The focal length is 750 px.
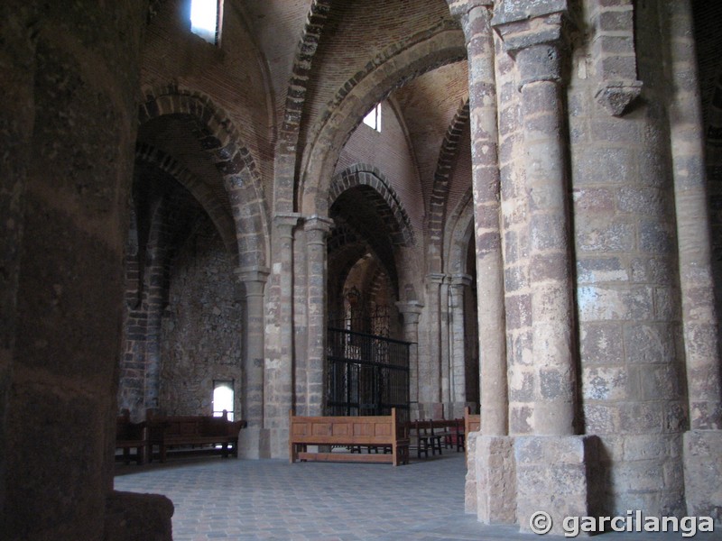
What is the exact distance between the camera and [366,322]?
90.5 feet

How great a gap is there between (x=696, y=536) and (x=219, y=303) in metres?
17.0

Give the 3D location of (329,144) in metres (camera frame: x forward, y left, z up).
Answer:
(15.38, 0.64, 2.58)

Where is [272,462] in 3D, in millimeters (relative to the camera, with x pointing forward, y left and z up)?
(13609, 1615, -3483)

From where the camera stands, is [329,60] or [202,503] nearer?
[202,503]

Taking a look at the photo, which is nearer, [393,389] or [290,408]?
[290,408]

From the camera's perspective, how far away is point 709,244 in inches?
255

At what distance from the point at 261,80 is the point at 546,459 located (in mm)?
11423

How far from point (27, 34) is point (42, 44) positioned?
0.38ft

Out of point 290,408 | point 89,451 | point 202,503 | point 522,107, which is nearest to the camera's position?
point 89,451

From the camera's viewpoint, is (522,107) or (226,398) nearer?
(522,107)

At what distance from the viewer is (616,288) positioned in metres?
6.15

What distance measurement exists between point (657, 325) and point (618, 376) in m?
0.55

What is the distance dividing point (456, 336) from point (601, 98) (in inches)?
557

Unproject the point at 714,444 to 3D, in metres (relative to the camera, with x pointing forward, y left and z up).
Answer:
(5.95, -2.81, -1.39)

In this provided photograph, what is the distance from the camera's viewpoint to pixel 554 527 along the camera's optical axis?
5.53m

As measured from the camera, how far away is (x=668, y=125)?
661 cm

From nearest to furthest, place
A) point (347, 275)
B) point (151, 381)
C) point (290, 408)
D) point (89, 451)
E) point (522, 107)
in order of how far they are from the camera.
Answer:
point (89, 451), point (522, 107), point (290, 408), point (151, 381), point (347, 275)

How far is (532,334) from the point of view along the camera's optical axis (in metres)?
6.11

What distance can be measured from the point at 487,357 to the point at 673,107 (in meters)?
2.76

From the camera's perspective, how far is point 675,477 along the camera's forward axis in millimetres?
5934

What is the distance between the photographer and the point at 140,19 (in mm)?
2084

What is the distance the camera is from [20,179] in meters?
1.43
